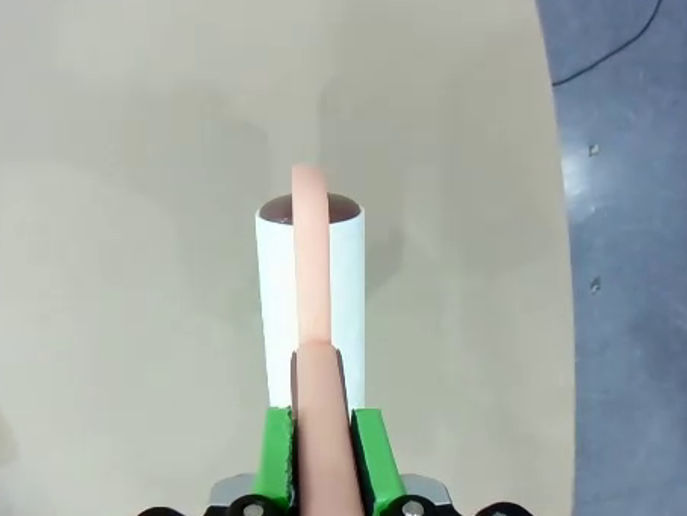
Question: what depth is the point seen at (310,280) at
Measure in centimeters.
Answer: 18.1cm

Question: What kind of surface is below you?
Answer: It is a plain, light beige surface with a curved edge, and a blue-grey floor shows beyond it.

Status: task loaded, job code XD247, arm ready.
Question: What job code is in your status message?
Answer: XD247

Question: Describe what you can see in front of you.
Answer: Your gripper's green jaws are around a long, pinkish object that reaches forward. Beyond the jaws is a white cylinder with a dark reddish-brown opening at its top, on or above a beige surface. On the right there is a blue-grey floor with a thin dark cable on it.

Question: Under 200cm from the camera, pixel (640,339)? Answer yes or no.
Answer: Yes

